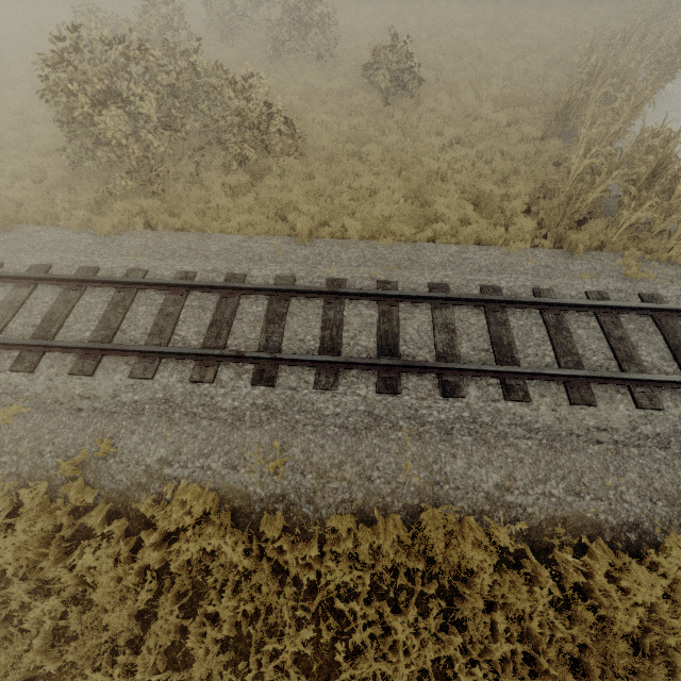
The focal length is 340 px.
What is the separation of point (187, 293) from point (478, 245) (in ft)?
22.4

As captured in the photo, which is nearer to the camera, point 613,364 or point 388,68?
point 613,364

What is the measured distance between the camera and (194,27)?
17.5m

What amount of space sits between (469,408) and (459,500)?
139 cm

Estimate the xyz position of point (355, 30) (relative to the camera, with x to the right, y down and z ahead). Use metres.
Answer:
(0.74, -14.86, 16.31)

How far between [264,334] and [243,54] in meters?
14.7

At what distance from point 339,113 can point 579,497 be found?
12.8 m

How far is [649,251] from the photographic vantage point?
7.73 meters

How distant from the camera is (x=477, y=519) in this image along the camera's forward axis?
4.86 meters

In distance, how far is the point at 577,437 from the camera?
5.28m

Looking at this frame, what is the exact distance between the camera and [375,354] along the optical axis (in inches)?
236

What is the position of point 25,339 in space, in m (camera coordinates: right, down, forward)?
(-5.44, -0.01, 5.87)

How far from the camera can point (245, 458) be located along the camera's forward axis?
5.15m

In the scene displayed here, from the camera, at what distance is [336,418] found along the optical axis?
17.8ft

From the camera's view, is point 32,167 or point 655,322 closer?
point 655,322

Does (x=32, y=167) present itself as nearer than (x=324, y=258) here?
No

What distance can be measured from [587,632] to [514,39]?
21.2 metres

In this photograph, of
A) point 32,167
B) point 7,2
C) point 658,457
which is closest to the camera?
point 658,457

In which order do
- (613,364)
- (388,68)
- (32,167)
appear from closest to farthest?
1. (613,364)
2. (32,167)
3. (388,68)

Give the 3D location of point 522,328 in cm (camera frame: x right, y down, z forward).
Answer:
(339, -23, 632)

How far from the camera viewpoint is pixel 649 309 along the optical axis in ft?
20.8

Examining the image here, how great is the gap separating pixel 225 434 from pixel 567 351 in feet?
19.6

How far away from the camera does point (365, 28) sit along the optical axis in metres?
17.1
